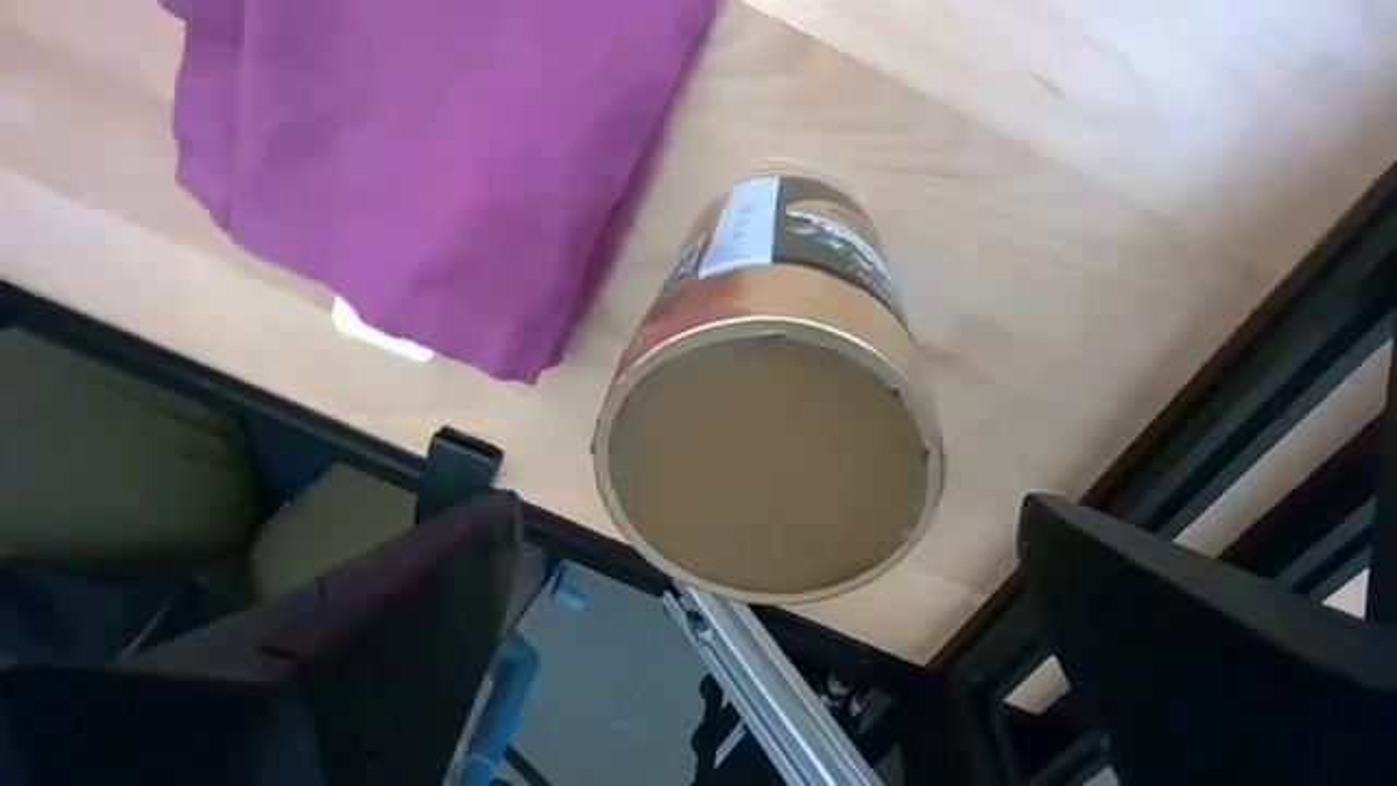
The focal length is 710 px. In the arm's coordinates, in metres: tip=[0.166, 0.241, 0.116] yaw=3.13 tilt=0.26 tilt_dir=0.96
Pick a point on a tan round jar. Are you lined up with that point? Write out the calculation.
Tan round jar: at (769, 446)
Where the gripper would land: (774, 474)
Gap right in the image ≈ -0.001 m
Gap up in the image ≈ 0.005 m
Image right, in the arm's axes = (cos(yaw), sin(yaw)) = (cos(3.13), sin(3.13)) = (-1.000, 0.012)
Image up, in the arm's axes = (-sin(yaw), cos(yaw)) = (-0.012, -1.000)
Move = gap right × image right + gap up × image up = -0.001 × (-1.000, 0.012) + 0.005 × (-0.012, -1.000) = (0.001, -0.005) m
New position = tip + move = (0.166, 0.241) + (0.001, -0.005) = (0.167, 0.236) m
Length of the move = √(0.001² + (-0.005)²) = 0.005 m
Lined up (within 0.02 m)? 0.005 < 0.02, so yes
